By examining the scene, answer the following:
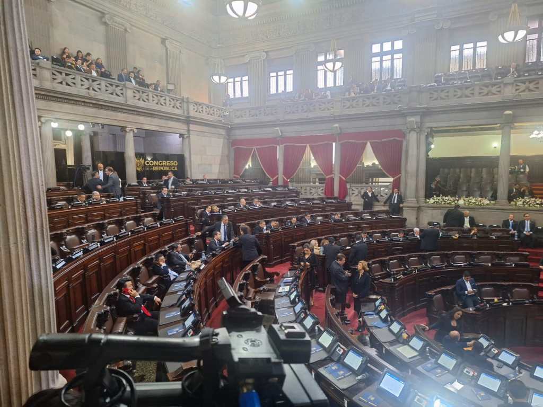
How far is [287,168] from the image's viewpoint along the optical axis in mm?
18188

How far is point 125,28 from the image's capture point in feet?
53.1

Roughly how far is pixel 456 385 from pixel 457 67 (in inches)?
666

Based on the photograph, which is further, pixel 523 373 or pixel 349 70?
pixel 349 70

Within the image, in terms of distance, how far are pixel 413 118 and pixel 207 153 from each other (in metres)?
10.2

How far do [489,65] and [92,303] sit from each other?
18915mm

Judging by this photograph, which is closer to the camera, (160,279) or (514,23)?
(160,279)

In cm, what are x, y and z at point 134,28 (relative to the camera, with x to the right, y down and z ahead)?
(-669, -856, 1672)

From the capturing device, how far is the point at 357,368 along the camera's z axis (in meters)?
3.93

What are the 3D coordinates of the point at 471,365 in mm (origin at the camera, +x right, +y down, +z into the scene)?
(2953, 2396, 5047)

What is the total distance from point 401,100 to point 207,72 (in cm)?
1219

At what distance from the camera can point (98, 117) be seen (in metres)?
12.8

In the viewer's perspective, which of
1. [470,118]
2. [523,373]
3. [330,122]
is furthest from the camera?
[330,122]

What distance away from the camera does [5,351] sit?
78.9 inches

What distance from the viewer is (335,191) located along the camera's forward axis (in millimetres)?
17016

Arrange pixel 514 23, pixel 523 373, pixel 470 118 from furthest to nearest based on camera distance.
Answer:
pixel 470 118 → pixel 514 23 → pixel 523 373

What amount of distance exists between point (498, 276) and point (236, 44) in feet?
61.4

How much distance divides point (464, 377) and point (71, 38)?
687 inches

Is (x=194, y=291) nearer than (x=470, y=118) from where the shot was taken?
Yes

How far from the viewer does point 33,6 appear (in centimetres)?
1295

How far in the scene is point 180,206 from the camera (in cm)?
1162

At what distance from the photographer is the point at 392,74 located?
59.3 ft

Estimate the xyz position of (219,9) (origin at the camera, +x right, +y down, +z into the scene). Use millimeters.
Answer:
(-3135, -11751, 20688)
